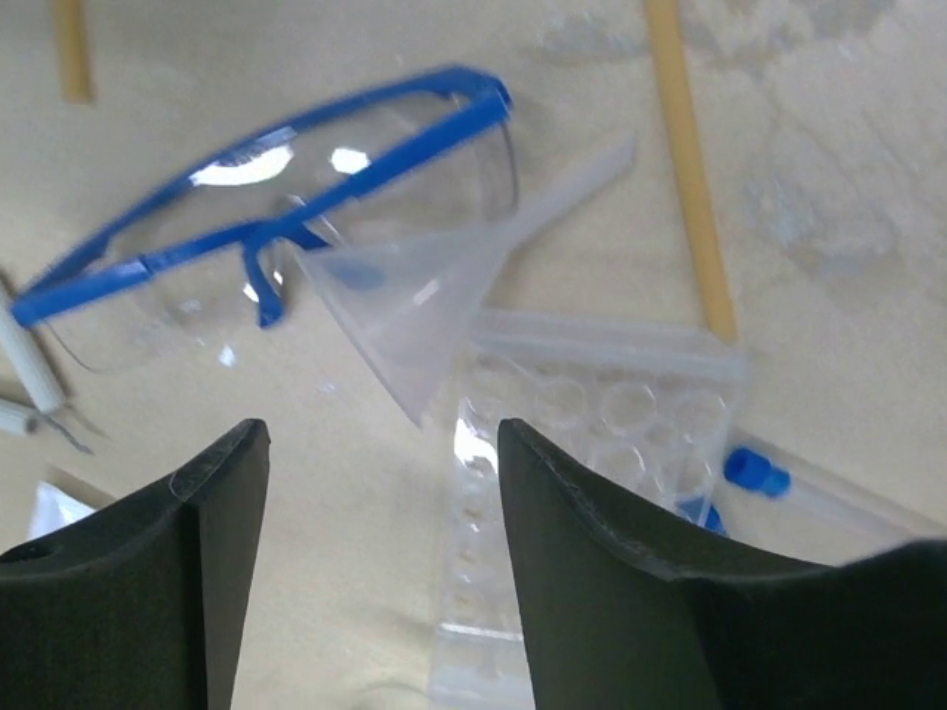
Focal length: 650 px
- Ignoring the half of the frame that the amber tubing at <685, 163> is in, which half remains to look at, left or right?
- Left.
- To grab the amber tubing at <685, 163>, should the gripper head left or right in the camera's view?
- Right.
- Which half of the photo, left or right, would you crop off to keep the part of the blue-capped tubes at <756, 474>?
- Left.
